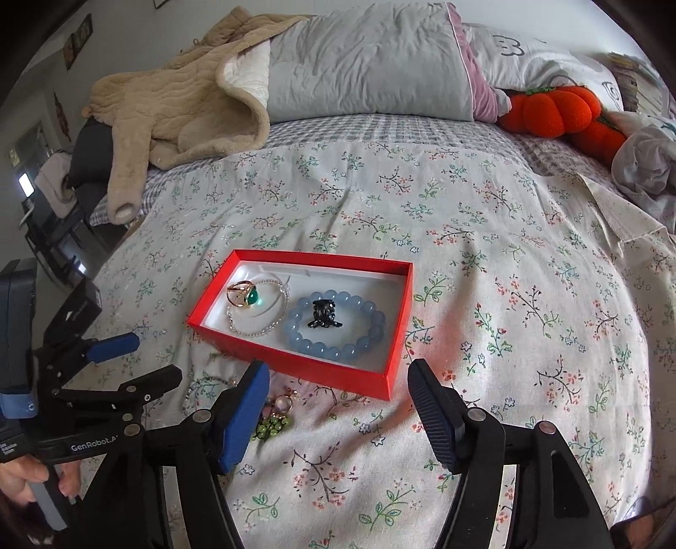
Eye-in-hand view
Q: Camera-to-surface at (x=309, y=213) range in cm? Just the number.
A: 37.2
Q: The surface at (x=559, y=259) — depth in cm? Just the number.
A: 22.9
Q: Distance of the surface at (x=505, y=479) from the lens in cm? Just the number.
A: 12.8
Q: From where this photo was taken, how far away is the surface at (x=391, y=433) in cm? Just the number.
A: 16.5
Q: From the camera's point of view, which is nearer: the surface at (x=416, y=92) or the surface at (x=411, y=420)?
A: surface at (x=411, y=420)
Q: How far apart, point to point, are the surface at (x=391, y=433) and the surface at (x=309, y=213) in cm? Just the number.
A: 31.3
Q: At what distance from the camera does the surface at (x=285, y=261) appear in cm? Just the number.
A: 23.7
